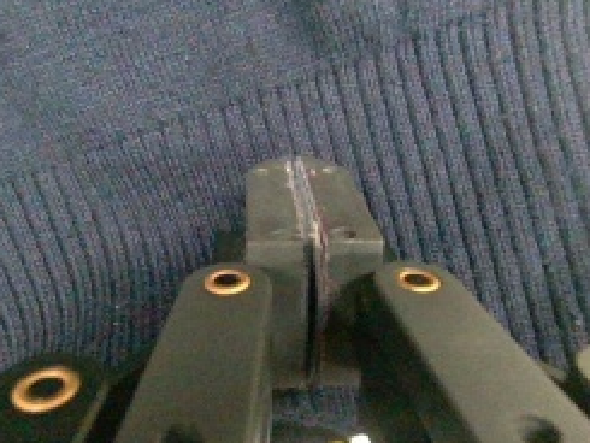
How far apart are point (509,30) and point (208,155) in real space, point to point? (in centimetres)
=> about 6.8 cm
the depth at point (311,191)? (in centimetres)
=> about 9.6 cm
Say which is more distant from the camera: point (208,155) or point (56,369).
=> point (208,155)
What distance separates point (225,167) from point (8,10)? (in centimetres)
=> about 5.5 cm
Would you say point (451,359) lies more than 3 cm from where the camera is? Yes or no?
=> yes
